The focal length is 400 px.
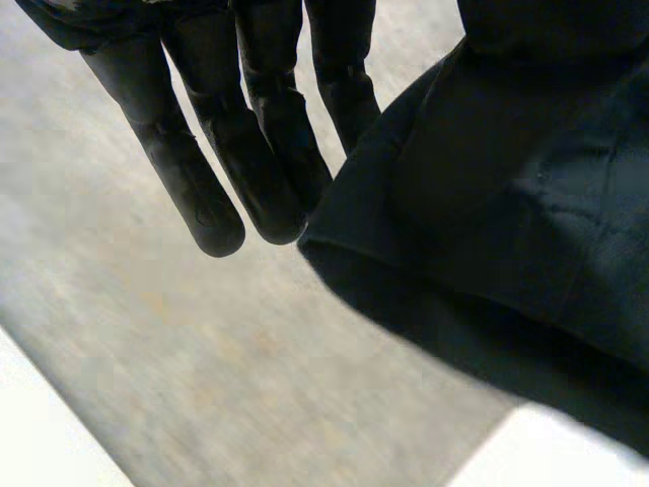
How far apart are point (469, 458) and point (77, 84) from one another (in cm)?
103.1

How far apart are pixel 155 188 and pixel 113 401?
0.39 meters

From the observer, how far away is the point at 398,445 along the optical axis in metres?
0.71

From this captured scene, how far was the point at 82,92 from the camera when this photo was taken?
78.0 cm

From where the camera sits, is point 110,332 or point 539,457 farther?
point 110,332

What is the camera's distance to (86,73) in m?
0.79

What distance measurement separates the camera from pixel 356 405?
71.7cm

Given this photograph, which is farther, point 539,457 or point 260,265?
point 260,265

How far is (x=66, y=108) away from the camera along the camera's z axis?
772 mm

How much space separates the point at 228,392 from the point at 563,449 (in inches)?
20.92

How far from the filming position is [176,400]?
0.70 metres

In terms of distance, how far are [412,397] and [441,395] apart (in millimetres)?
55

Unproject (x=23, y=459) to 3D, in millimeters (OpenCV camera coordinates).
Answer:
(-476, 335, 624)

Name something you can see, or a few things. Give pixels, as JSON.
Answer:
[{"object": "garment", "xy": [508, 202]}]

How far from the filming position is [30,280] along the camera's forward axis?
71.5 centimetres

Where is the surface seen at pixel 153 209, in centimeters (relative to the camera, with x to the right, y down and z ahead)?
(-32.6, -7.1, 75.2)

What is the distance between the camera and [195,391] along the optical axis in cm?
70.4
